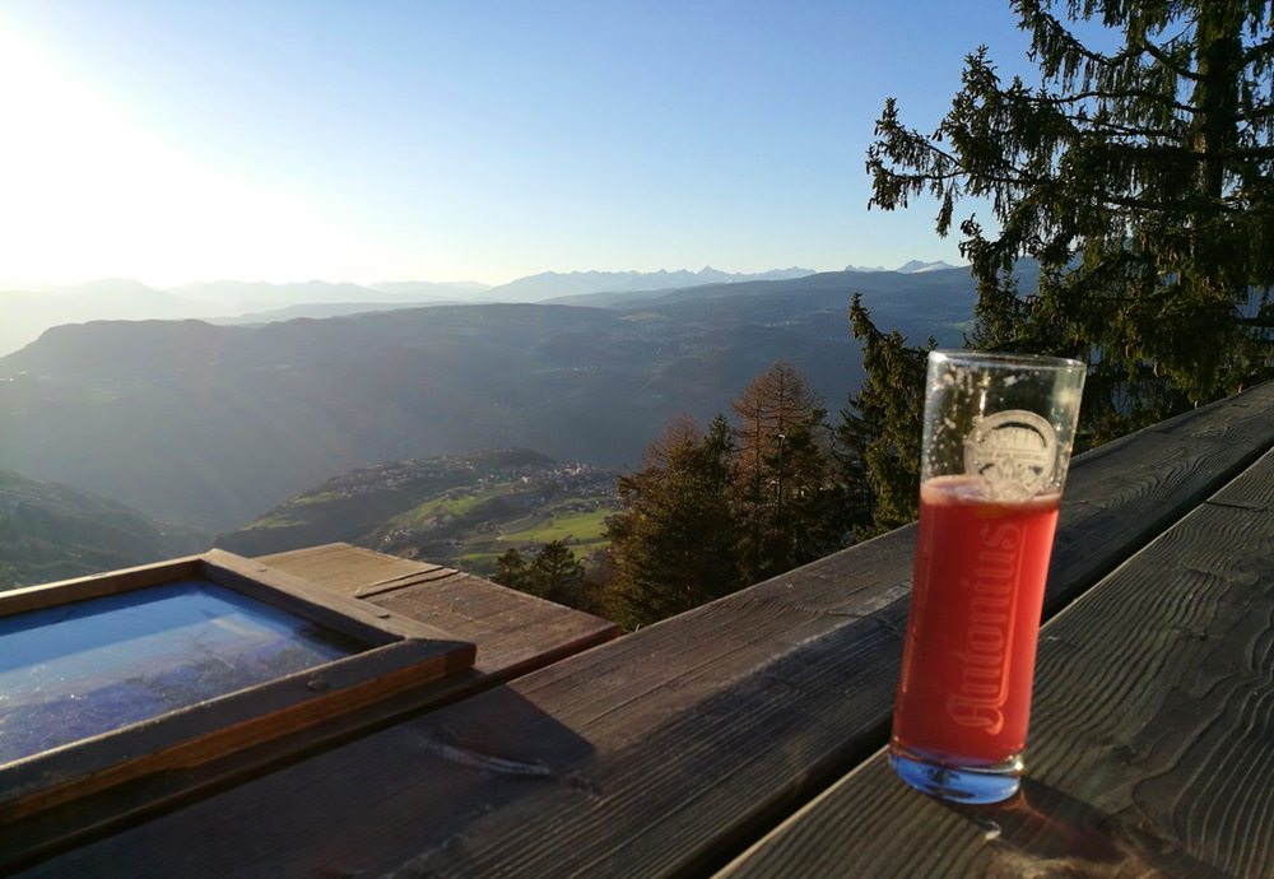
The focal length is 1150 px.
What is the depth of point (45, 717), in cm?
58.7
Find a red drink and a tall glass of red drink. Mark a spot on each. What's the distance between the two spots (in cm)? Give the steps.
Red drink: at (972, 624), depth ≈ 44.6 cm
Tall glass of red drink: at (981, 568), depth ≈ 44.2 cm
Gap across the image ≈ 2.2 cm
Depth gap = 44.6 − 44.2 = 0.4 cm
Distance = √(gap across the image² + depth gap²) = √(2.2² + 0.4²) = 2.2 cm
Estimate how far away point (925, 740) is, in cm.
45.4
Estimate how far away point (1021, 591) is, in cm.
44.4
